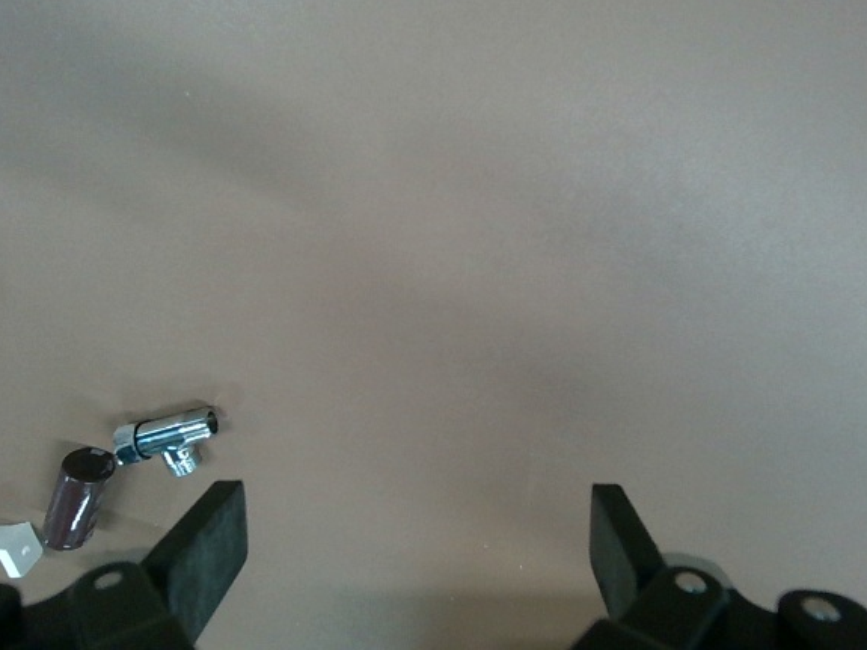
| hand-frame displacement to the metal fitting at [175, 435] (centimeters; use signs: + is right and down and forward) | -16, 4, 18 |
